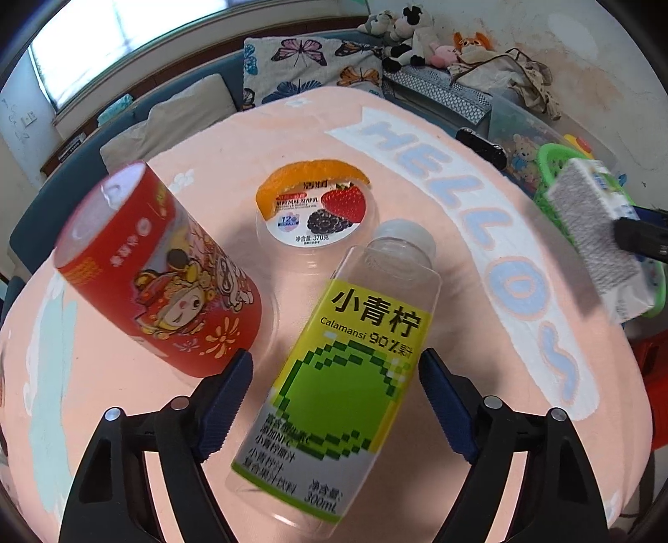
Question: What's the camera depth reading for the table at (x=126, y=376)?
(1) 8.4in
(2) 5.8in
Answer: (2) 5.8in

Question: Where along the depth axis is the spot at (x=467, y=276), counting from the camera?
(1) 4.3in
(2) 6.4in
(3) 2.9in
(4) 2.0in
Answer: (2) 6.4in

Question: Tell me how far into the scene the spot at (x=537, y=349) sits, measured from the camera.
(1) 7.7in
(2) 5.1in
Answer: (2) 5.1in

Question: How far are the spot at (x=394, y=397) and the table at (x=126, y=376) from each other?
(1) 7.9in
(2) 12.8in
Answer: (1) 7.9in

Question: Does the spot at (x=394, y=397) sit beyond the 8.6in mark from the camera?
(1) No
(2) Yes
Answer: (1) No

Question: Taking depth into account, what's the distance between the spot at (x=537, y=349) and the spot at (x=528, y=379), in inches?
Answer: 0.9in

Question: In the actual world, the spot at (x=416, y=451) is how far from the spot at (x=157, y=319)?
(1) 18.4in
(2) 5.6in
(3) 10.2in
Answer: (2) 5.6in

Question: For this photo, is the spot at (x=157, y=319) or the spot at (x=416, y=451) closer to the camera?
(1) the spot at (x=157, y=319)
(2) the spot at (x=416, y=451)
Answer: (1) the spot at (x=157, y=319)

